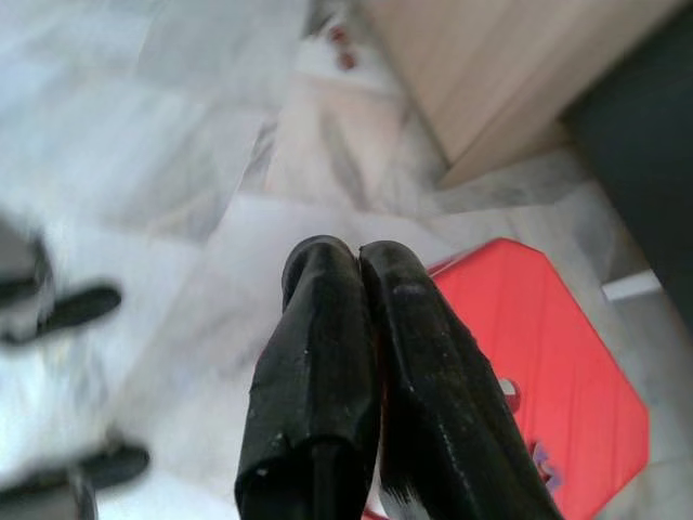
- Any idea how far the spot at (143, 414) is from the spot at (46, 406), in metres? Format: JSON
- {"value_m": 0.15}
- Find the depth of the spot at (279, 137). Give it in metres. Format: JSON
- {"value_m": 0.95}
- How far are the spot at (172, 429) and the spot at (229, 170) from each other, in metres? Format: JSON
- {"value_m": 0.51}
